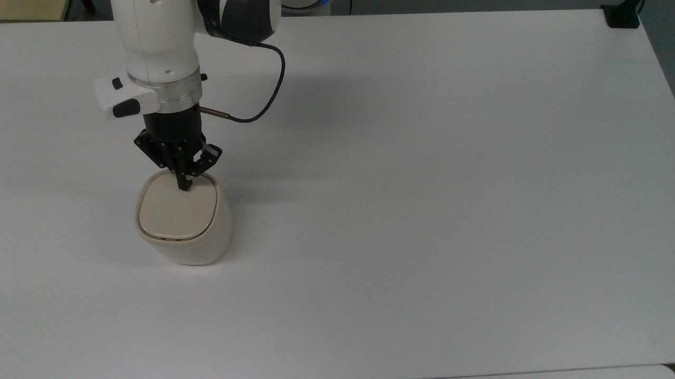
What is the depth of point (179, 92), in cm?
57.7
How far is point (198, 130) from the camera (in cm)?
65.4
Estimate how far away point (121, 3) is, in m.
0.491
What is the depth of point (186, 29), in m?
0.533
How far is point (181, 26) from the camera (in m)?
0.524
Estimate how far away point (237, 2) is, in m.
0.561
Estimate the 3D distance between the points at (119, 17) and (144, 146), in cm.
23.0
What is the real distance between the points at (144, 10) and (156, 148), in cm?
25.8
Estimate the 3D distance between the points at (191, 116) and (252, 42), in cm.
12.7
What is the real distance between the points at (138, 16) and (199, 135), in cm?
19.9
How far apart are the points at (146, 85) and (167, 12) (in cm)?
9.8
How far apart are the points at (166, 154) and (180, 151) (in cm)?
3.0
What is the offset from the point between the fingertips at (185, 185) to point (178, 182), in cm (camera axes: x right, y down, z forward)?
-0.5, -0.4, -2.0
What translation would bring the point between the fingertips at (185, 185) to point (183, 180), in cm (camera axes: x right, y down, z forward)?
0.4, -0.7, -2.6
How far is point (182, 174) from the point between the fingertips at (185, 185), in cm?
4.3
